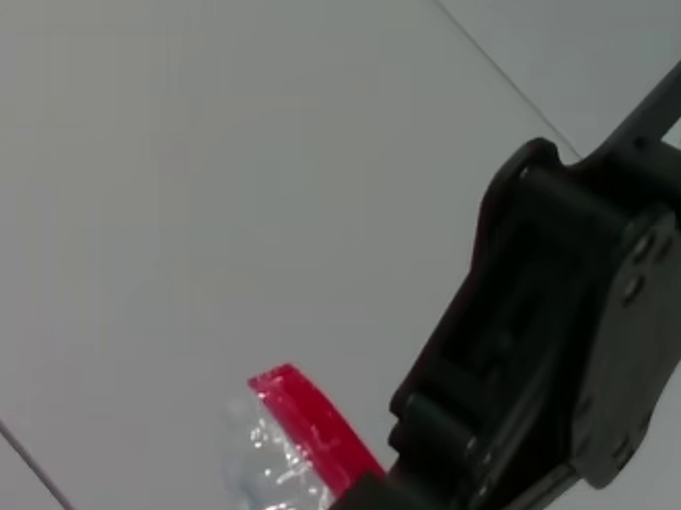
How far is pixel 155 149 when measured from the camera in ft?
1.78

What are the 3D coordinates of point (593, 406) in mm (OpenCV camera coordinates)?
(46, 28, 235)

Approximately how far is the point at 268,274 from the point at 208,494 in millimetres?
104

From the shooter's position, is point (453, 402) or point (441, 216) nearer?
point (453, 402)

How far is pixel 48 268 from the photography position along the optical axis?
494mm

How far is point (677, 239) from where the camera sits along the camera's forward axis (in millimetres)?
223

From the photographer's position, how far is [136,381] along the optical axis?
49.5 centimetres

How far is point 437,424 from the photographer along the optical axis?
0.710 feet

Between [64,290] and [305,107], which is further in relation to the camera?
[305,107]

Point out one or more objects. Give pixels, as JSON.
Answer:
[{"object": "red strip", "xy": [297, 410]}]

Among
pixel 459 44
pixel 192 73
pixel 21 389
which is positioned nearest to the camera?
pixel 21 389

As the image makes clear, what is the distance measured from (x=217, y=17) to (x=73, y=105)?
97mm

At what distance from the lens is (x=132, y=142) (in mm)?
538

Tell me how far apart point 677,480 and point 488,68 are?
9.13 inches

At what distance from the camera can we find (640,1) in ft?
2.54

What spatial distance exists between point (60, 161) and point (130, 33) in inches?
3.11

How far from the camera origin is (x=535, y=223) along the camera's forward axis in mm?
218

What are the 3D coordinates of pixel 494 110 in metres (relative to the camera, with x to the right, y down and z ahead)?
(0.082, -0.077, 0.669)
